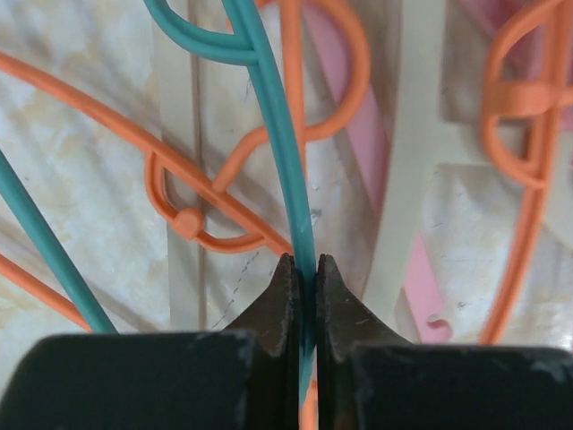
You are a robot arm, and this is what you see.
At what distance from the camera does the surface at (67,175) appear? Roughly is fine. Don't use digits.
Nineteen centimetres.
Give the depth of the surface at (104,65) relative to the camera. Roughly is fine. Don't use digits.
Seventeen centimetres.
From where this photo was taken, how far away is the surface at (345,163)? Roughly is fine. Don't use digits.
Eighteen centimetres.
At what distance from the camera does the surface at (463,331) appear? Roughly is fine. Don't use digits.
Twenty centimetres.
